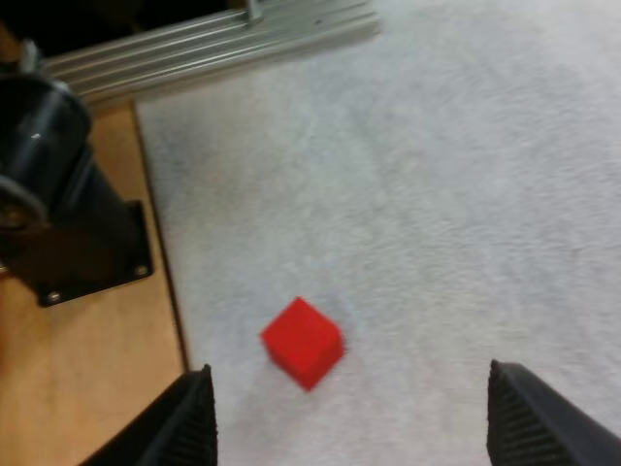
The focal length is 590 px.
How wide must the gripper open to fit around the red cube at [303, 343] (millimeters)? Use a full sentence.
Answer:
The red cube at [303, 343] is approximately 52 millimeters in width.
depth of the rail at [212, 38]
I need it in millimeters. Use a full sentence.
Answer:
Relative to the camera, the rail at [212, 38] sits at a depth of 596 millimeters.
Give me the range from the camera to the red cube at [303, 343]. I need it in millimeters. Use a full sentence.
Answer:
In this image, the depth of the red cube at [303, 343] is roughly 379 millimeters.
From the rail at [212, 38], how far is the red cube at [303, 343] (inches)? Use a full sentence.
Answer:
The estimated distance from the red cube at [303, 343] to the rail at [212, 38] is 14.1 inches.
